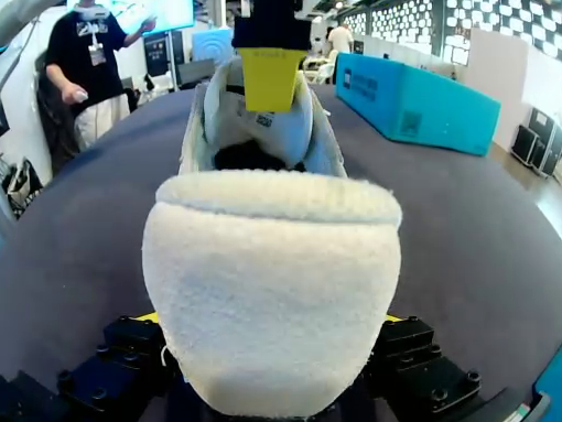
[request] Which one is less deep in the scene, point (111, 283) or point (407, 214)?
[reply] point (111, 283)
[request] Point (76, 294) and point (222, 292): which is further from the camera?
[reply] point (76, 294)
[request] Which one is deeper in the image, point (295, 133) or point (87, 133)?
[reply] point (87, 133)
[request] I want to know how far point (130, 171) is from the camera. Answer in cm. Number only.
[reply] 28.1
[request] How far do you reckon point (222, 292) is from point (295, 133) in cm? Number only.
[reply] 8.6
